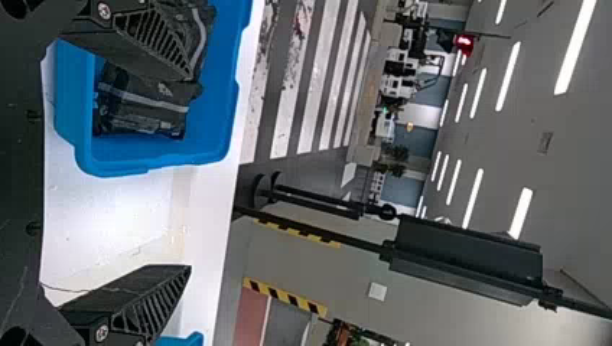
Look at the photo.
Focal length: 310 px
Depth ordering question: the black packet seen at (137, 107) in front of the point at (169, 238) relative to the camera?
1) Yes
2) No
1) Yes
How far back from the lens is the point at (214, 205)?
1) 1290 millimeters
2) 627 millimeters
2) 627 millimeters
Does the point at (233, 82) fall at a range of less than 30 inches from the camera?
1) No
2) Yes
2) Yes
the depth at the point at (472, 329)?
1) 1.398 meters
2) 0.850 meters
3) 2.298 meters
3) 2.298 meters
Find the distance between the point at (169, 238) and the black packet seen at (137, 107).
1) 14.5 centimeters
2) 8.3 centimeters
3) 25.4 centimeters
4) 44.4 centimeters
3) 25.4 centimeters
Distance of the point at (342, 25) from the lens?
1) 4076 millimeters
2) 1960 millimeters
1) 4076 millimeters
